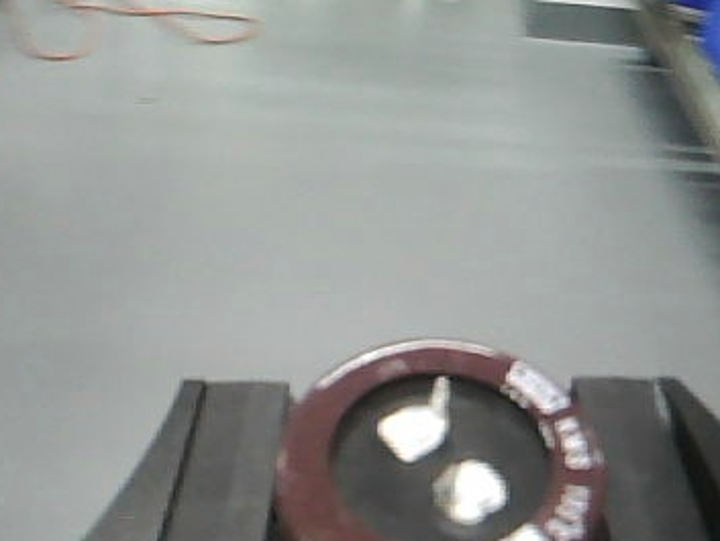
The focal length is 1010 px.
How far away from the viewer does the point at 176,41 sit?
2.525m.
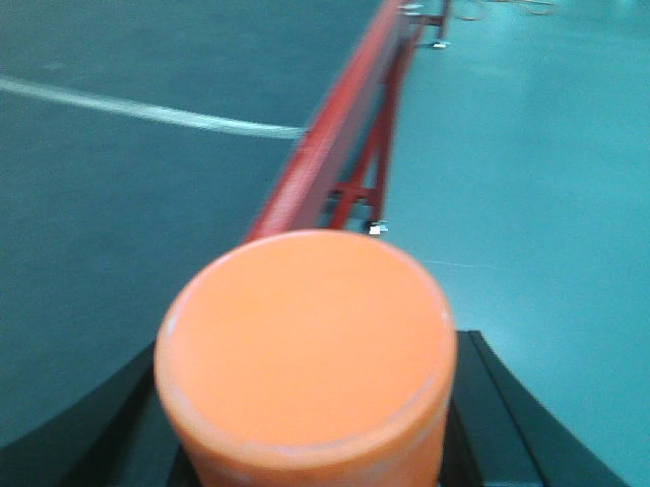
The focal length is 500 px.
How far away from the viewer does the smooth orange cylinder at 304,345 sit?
0.085m.
